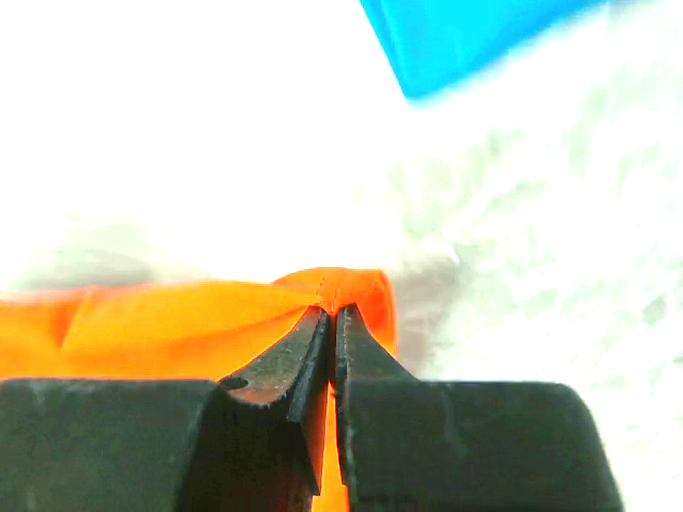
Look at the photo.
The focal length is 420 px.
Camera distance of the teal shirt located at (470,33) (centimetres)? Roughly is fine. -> 29 cm.
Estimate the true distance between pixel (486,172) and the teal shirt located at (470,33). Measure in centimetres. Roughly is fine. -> 10 cm.
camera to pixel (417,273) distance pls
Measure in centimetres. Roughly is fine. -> 32 cm.
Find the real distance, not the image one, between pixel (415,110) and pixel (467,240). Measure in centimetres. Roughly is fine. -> 11 cm.
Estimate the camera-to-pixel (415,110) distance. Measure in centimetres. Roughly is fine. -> 32 cm.
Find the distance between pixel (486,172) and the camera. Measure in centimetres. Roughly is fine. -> 30 cm.
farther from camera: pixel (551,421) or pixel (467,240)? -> Pixel (467,240).
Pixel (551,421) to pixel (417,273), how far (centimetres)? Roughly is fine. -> 29 cm.
